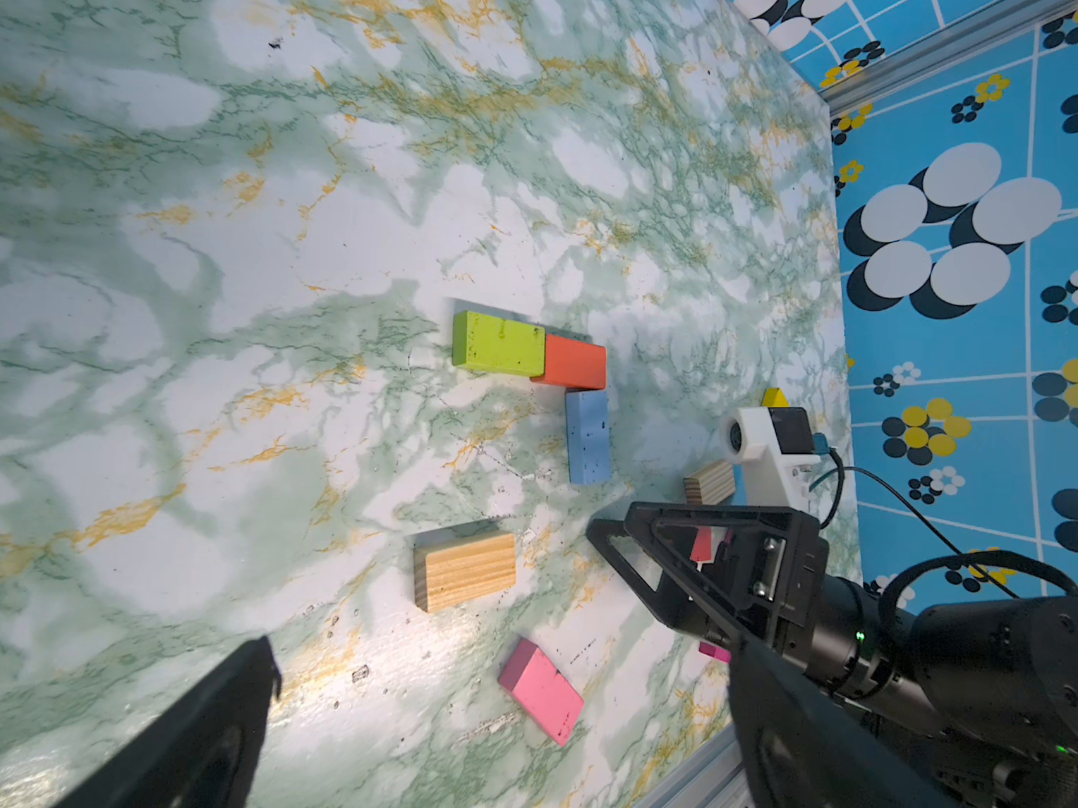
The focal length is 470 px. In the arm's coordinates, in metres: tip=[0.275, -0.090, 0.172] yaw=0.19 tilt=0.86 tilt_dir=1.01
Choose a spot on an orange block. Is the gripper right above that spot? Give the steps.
Orange block: pixel (576, 362)
Where the gripper would land: (277, 550)
Offset right in the picture ≈ 0.181 m
Offset up in the picture ≈ 0.099 m
Picture right, in the arm's axes = (cos(yaw), sin(yaw)) = (cos(0.19), sin(0.19)) = (0.982, 0.189)
Picture up, in the arm's axes = (-sin(yaw), cos(yaw)) = (-0.189, 0.982)
Move = offset right * picture right + offset up * picture up = 0.181 * (0.982, 0.189) + 0.099 * (-0.189, 0.982) = (0.159, 0.131) m
Goal = tip + move = (0.275, -0.090) + (0.159, 0.131) = (0.434, 0.041) m
Distance to move = sqrt(0.159^2 + 0.131^2) = 0.206 m
Lined up (within 0.02 m)? 0.206 >= 0.02, so no
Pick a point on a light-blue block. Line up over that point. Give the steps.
Light-blue block: pixel (585, 403)
Where the gripper would land: (277, 550)
Offset right in the picture ≈ 0.191 m
Offset up in the picture ≈ 0.073 m
Picture right, in the arm's axes = (cos(yaw), sin(yaw)) = (cos(0.19), sin(0.19)) = (0.982, 0.189)
Picture up, in the arm's axes = (-sin(yaw), cos(yaw)) = (-0.189, 0.982)
Move = offset right * picture right + offset up * picture up = 0.191 * (0.982, 0.189) + 0.073 * (-0.189, 0.982) = (0.174, 0.108) m
Goal = tip + move = (0.275, -0.090) + (0.174, 0.108) = (0.449, 0.018) m
Distance to move = sqrt(0.174^2 + 0.108^2) = 0.205 m
Lined up to begin with (within 0.02 m)? 0.205 >= 0.02, so no
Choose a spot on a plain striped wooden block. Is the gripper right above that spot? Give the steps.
Plain striped wooden block: pixel (467, 568)
Where the gripper would land: (277, 550)
Offset right in the picture ≈ 0.096 m
Offset up in the picture ≈ -0.019 m
Picture right, in the arm's axes = (cos(yaw), sin(yaw)) = (cos(0.19), sin(0.19)) = (0.982, 0.189)
Picture up, in the arm's axes = (-sin(yaw), cos(yaw)) = (-0.189, 0.982)
Move = offset right * picture right + offset up * picture up = 0.096 * (0.982, 0.189) + (-0.019) * (-0.189, 0.982) = (0.098, -0.001) m
Goal = tip + move = (0.275, -0.090) + (0.098, -0.001) = (0.373, -0.091) m
Distance to move = sqrt(0.098^2 + (-0.001)^2) = 0.098 m
Lined up (within 0.02 m)? 0.098 >= 0.02, so no
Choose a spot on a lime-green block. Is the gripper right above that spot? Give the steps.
Lime-green block: pixel (495, 345)
Where the gripper would land: (277, 550)
Offset right in the picture ≈ 0.112 m
Offset up in the picture ≈ 0.102 m
Picture right, in the arm's axes = (cos(yaw), sin(yaw)) = (cos(0.19), sin(0.19)) = (0.982, 0.189)
Picture up, in the arm's axes = (-sin(yaw), cos(yaw)) = (-0.189, 0.982)
Move = offset right * picture right + offset up * picture up = 0.112 * (0.982, 0.189) + 0.102 * (-0.189, 0.982) = (0.091, 0.121) m
Goal = tip + move = (0.275, -0.090) + (0.091, 0.121) = (0.366, 0.031) m
Distance to move = sqrt(0.091^2 + 0.121^2) = 0.151 m
Lined up (within 0.02 m)? 0.151 >= 0.02, so no
